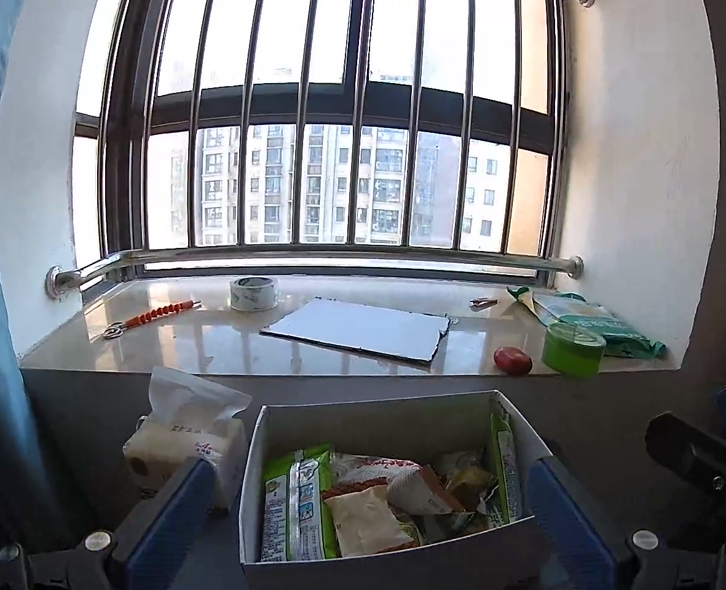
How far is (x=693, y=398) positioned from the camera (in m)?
0.559

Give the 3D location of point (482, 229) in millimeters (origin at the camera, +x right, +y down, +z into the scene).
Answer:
(293, -167, 897)

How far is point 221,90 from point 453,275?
78.4cm

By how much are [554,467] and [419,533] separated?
28.3 cm

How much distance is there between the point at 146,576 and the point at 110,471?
57.9cm

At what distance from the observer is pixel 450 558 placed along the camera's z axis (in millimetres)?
229

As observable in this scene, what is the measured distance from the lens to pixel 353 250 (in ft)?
2.847

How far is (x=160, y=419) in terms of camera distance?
392 millimetres

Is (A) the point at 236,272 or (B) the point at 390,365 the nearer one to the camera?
(B) the point at 390,365

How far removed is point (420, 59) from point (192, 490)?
3.034 feet

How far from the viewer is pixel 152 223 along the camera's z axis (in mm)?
850

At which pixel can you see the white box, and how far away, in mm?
(393, 586), 227 mm

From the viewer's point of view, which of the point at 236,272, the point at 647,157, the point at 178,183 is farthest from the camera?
the point at 236,272

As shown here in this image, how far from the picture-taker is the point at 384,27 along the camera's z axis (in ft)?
2.615

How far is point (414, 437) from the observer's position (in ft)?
1.416

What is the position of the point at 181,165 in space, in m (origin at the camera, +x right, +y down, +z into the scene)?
(-0.443, -0.332, 0.821)

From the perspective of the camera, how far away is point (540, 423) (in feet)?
1.700

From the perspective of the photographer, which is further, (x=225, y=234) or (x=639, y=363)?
(x=225, y=234)
